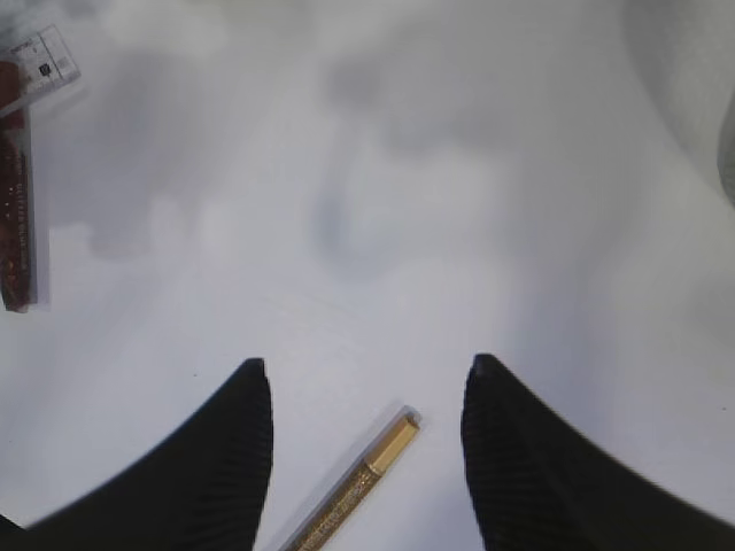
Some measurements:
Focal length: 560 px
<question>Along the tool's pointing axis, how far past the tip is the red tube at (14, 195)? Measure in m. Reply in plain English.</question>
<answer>The red tube at (14, 195) lies ahead of the gripper tips, along the gripper axis, by 0.191 m.</answer>
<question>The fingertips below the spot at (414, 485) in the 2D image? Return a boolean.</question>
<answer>False.</answer>
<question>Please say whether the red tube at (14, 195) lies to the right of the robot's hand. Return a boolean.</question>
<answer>False</answer>
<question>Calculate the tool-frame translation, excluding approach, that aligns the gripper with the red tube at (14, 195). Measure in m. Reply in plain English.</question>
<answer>The alignment correction needed for the red tube at (14, 195) in the gripper's own frame is 0.181 m to the left and 0.023 m down.</answer>
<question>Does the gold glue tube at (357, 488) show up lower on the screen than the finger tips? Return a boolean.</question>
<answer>True.</answer>
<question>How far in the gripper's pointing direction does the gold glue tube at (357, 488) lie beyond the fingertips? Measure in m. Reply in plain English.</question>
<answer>Looking down the gripper's axis, the fingertips are behind the gold glue tube at (357, 488) by 0.124 m.</answer>
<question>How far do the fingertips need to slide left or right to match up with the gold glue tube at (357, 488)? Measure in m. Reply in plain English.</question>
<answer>For the fingers to line up with the gold glue tube at (357, 488), the hand should shift 0.002 m to the left.</answer>
